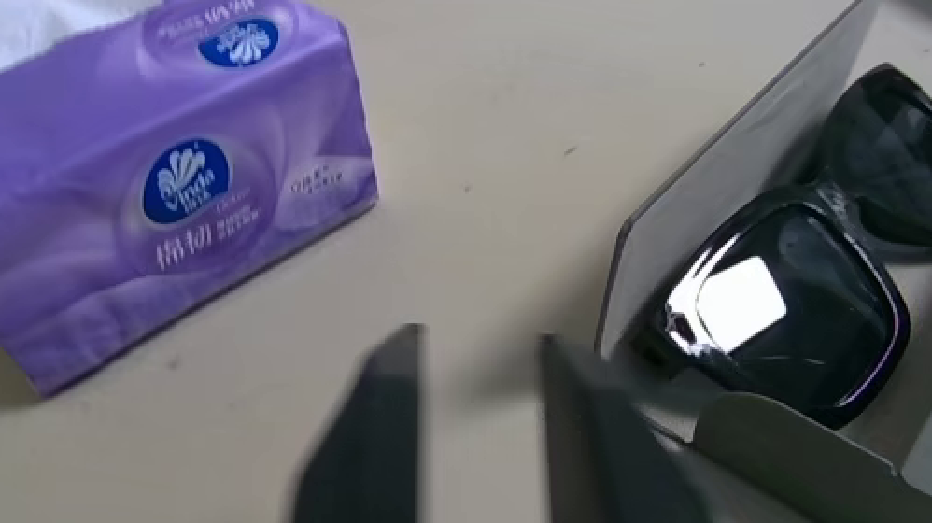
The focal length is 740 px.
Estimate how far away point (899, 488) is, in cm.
13.7
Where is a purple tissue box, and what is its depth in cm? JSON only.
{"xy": [105, 183], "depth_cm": 18.0}
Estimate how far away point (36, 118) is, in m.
0.181
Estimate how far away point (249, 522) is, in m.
0.175
